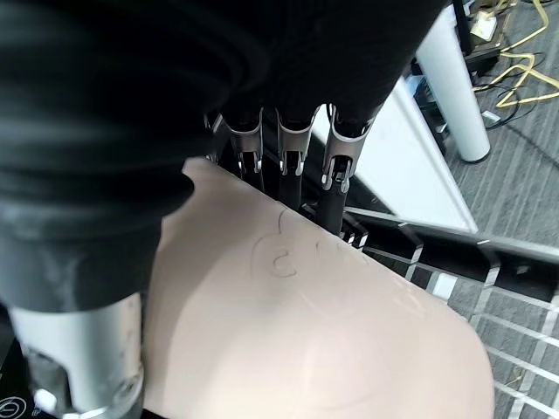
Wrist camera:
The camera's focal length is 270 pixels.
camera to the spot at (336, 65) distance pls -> About 6 cm.
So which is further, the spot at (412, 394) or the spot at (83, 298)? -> The spot at (412, 394).
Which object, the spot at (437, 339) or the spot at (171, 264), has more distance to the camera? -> The spot at (437, 339).
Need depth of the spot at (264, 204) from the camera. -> About 10 cm.
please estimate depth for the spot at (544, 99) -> About 74 cm.
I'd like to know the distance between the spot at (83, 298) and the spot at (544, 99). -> About 112 cm.
